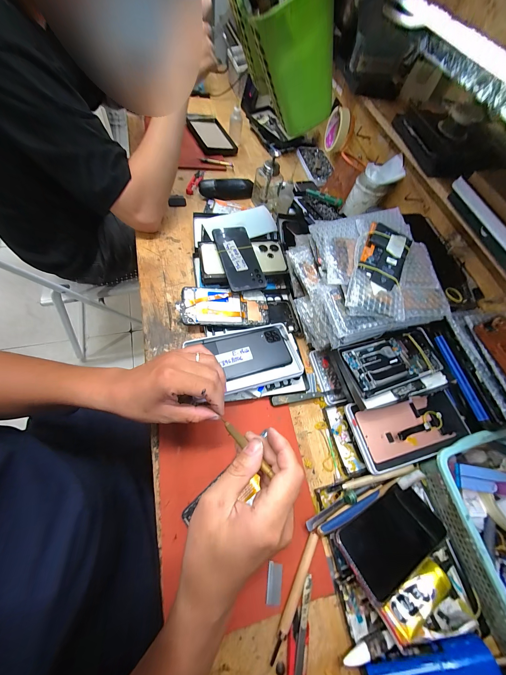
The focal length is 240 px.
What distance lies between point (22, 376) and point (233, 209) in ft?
1.709

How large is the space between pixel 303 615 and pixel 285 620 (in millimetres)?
24

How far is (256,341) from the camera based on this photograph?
1.376 ft

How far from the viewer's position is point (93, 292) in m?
0.747

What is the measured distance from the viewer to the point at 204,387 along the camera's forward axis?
0.269 m

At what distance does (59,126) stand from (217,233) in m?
0.275

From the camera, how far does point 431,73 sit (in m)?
0.451

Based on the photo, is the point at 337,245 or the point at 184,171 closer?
the point at 337,245

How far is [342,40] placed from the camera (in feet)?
1.761

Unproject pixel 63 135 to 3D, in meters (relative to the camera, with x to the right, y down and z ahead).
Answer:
(-0.290, -0.308, 0.370)

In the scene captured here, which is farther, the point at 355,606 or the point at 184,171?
the point at 184,171

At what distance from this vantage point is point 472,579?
32.1 centimetres

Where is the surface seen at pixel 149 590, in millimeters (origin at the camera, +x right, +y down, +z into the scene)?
(-144, 352, 338)

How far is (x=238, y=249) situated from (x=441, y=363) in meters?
0.409

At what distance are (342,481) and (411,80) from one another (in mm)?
744

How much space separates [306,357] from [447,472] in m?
0.254

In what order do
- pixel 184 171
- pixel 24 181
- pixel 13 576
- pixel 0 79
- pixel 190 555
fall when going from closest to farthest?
pixel 190 555, pixel 13 576, pixel 0 79, pixel 24 181, pixel 184 171

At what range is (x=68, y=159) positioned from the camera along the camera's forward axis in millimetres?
398

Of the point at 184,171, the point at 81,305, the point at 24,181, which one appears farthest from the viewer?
the point at 81,305

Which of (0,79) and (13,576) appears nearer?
(13,576)

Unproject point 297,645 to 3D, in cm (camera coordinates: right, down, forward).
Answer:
(5.1, 35.4, 27.9)

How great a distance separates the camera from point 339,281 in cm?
35.7

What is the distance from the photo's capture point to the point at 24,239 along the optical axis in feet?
1.845
